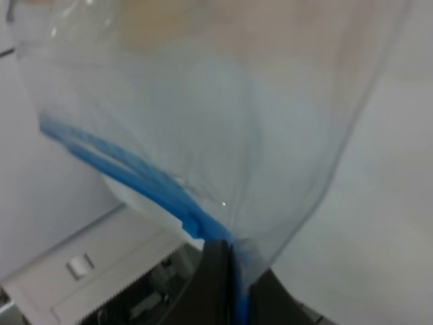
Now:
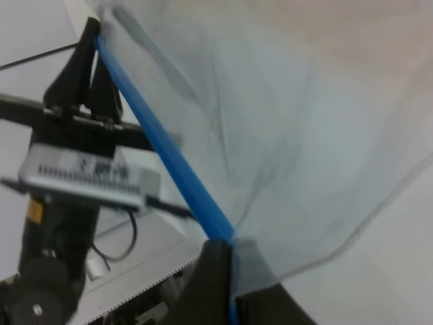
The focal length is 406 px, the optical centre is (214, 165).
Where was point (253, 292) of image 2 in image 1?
on the gripper
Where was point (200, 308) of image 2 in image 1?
on the gripper
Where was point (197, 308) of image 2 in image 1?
on the gripper
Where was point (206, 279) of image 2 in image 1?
on the gripper
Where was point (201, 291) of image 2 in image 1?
on the gripper
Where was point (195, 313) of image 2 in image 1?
on the gripper
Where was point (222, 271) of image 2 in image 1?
on the gripper
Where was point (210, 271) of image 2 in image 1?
on the gripper
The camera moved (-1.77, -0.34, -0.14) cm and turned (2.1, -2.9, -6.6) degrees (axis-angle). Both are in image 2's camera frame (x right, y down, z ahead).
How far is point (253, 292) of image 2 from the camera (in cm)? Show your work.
In image 1: it moves with the camera, so can't triangulate
Depth ≈ 8.8 cm
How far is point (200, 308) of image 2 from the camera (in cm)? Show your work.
In image 1: it moves with the camera, so can't triangulate
Depth ≈ 8.2 cm
